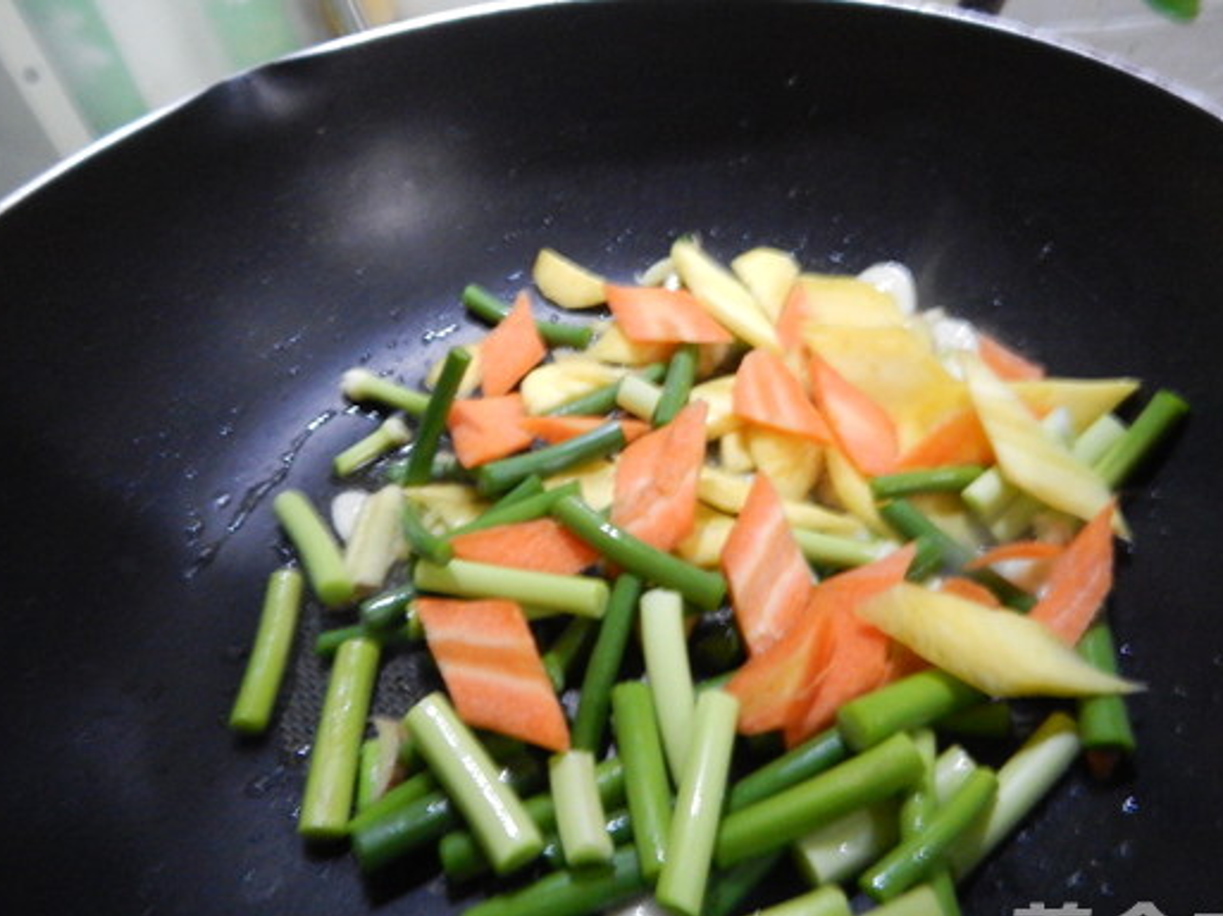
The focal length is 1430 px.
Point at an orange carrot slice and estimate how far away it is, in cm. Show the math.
Position in the image: (849, 642)
Edges: (804, 740), (892, 552)
Span in pixels = √((892 − 804)² + (740 − 552)²) = 208 px
Actual span ≈ 3.6 cm
Depth = focal length × actual span / span in pixels = 1430 × 3.6 / 208 = 24.8 cm
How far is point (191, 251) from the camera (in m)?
0.323
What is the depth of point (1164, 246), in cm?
28.8
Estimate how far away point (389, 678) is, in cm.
27.8
